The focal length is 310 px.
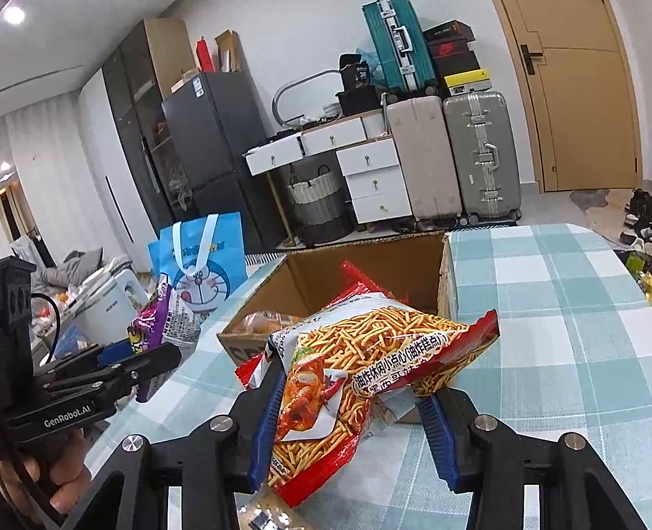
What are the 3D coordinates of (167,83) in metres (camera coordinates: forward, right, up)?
(2.053, -1.354, 1.539)

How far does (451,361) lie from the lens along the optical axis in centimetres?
8.4

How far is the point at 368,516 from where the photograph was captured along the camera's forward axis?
169mm

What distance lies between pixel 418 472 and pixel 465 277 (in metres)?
0.29

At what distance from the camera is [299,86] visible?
2.03 metres

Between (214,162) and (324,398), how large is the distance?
233.8cm

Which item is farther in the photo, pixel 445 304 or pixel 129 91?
pixel 129 91

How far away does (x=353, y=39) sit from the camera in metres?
1.78

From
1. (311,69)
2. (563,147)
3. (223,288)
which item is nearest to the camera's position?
(223,288)

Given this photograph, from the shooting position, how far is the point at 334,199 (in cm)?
202.5

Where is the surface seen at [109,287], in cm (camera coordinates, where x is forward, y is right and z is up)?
(58.3, -49.3, -4.0)

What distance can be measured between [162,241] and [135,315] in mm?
194

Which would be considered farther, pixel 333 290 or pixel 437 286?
pixel 333 290

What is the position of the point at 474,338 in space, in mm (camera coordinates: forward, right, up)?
(82, 43, -21)

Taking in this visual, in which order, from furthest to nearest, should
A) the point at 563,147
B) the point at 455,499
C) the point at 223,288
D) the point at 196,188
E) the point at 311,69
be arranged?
the point at 196,188 > the point at 311,69 > the point at 563,147 > the point at 223,288 > the point at 455,499

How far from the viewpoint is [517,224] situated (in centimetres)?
149.6

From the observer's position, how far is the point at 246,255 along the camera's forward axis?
7.814 ft

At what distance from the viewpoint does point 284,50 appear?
6.502 ft

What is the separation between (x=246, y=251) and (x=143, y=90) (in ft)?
5.96

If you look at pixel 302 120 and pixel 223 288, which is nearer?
pixel 223 288

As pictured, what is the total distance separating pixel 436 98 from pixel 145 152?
2.49m

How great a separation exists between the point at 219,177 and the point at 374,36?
142.5 centimetres

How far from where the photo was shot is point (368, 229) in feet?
6.60
